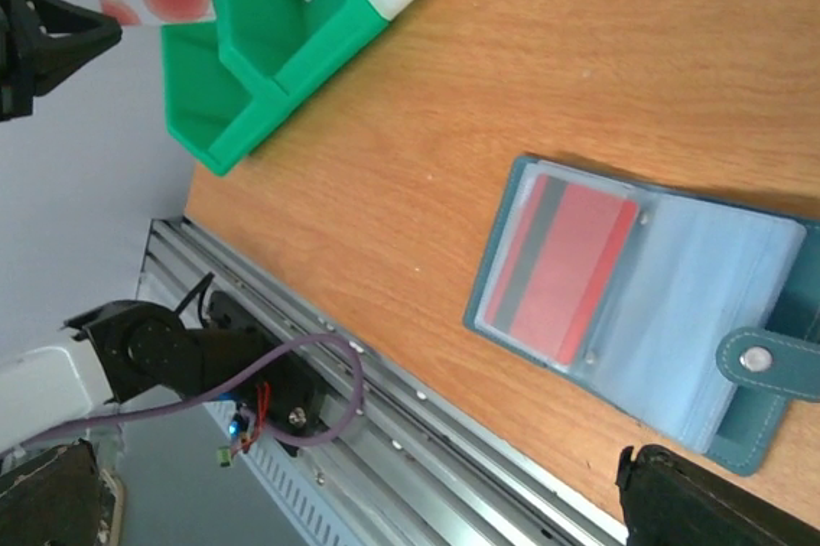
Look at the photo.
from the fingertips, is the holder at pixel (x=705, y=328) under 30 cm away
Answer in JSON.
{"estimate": true}
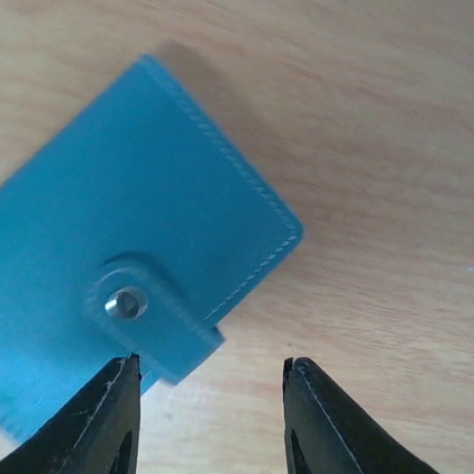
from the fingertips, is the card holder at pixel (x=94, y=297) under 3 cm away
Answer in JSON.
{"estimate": false}
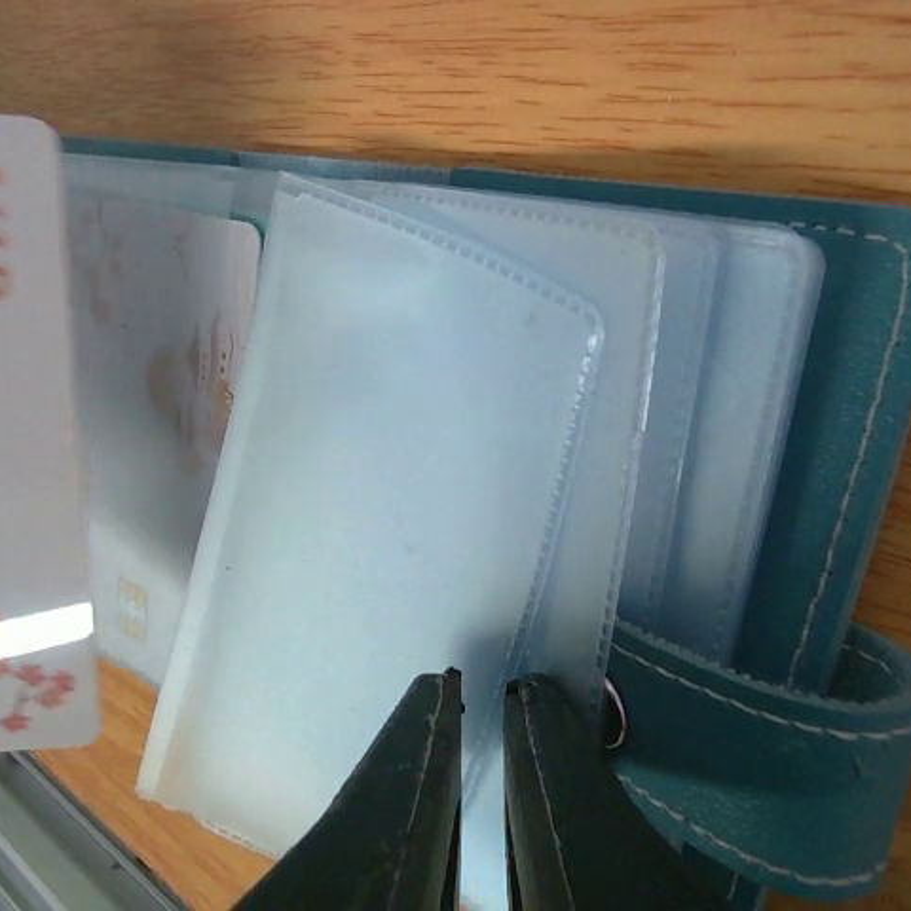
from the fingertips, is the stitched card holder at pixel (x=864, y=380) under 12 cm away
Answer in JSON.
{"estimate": true}
